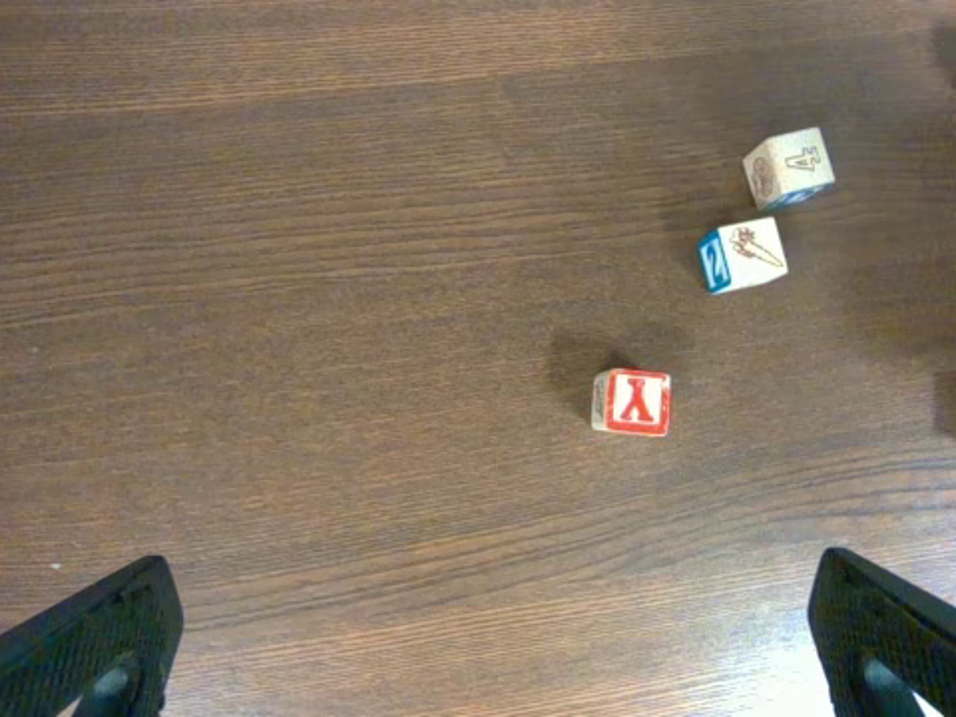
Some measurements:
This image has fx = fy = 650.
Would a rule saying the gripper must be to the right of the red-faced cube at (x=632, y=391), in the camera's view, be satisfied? No
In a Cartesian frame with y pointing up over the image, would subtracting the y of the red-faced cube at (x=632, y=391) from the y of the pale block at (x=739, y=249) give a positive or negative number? Positive
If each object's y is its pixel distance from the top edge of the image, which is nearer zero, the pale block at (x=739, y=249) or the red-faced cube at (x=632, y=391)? The pale block
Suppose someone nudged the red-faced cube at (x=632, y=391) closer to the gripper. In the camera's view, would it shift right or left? Left
